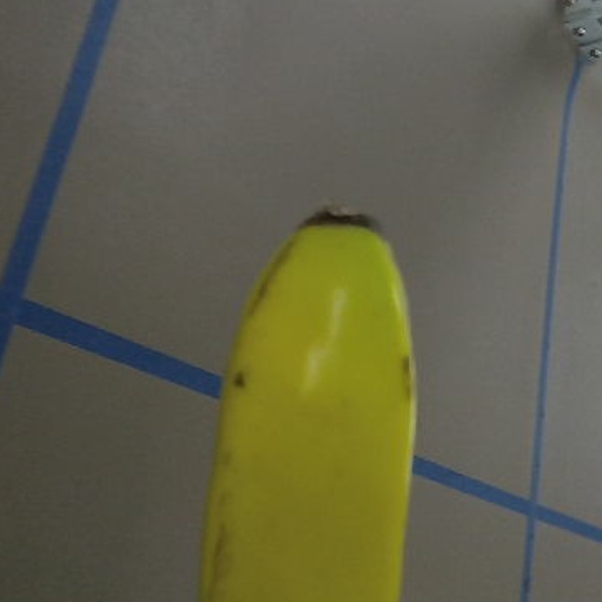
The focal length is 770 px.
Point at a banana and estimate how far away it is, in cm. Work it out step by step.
Location: (306, 509)
Opposite edges: (220, 417), (412, 434)
Size in the image = √((412 - 220)² + (434 - 417)²) = 193 px
Physical size ≈ 3.3 cm
Distance from the camera = focal length · physical size / size in the image = 770 · 3.3 / 193 = 13.2 cm
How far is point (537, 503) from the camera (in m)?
0.525
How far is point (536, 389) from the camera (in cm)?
53.7
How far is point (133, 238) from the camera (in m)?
0.321
